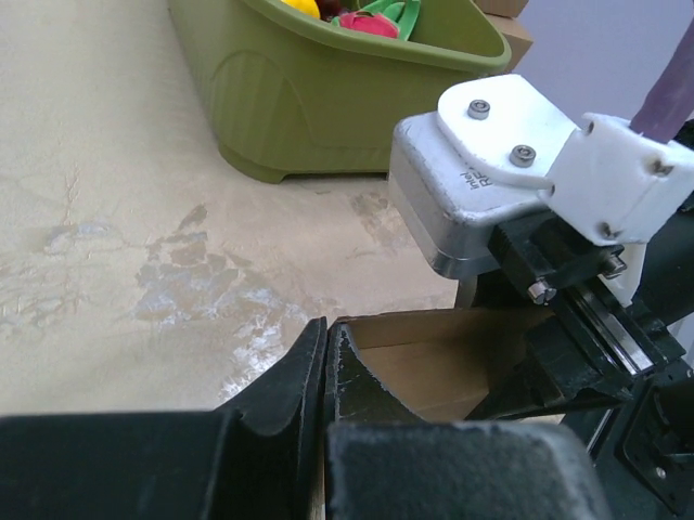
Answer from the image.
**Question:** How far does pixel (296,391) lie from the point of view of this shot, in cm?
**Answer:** 8.7cm

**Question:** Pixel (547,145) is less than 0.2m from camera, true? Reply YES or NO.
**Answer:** YES

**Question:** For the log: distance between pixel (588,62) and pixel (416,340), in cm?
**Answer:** 62.7cm

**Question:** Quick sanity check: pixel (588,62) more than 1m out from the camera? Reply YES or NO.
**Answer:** NO

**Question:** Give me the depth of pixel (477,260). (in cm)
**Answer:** 10.4cm

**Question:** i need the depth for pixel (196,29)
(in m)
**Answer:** 0.372m

